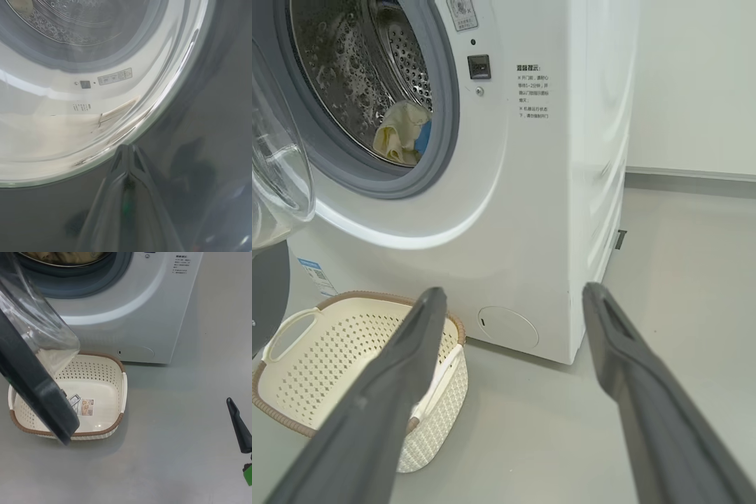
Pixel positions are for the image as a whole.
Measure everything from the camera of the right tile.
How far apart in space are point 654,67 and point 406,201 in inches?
27.46

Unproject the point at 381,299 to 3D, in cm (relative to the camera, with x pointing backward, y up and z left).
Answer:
(-60.0, -8.0, 20.9)

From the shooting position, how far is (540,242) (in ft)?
1.38

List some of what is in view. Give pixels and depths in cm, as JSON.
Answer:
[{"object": "washing machine", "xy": [523, 210], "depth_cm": 39.9}, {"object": "drum", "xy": [363, 63], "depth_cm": 64.7}, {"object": "clothes", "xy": [397, 137], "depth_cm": 58.7}, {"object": "basket", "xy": [349, 350], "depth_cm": 64.6}]

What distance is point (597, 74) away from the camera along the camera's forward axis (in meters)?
0.37

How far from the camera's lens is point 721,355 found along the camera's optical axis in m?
0.58

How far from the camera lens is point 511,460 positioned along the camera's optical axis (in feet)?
1.62

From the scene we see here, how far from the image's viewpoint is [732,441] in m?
0.47

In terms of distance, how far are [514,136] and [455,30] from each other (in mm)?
110

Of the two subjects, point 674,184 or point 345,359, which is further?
point 674,184

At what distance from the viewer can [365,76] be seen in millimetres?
649

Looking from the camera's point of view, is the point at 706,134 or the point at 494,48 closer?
the point at 494,48

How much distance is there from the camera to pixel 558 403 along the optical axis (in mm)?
548

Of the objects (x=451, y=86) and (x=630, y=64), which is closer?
(x=451, y=86)

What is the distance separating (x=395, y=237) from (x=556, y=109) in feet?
1.15

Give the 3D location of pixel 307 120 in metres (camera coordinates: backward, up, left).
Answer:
(-0.518, 0.196, 0.293)

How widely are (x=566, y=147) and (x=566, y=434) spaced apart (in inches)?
16.25

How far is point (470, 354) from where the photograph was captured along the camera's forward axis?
64.4 cm
